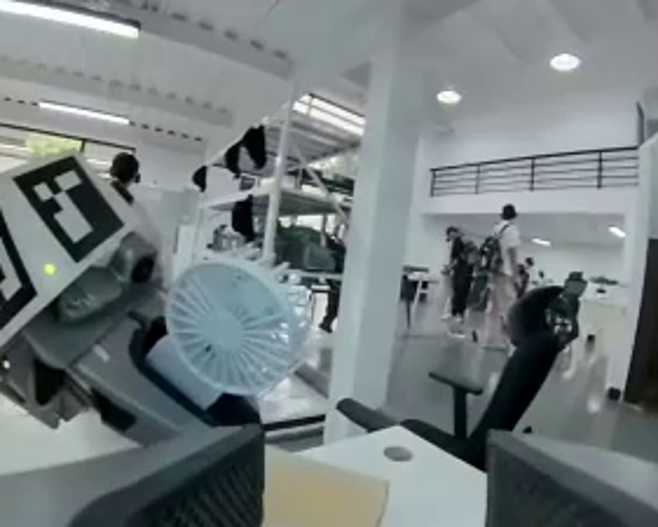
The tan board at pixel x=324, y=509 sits 0.4 m from the camera.
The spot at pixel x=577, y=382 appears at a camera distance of 2.6 m.
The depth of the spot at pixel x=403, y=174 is 1.8 m.
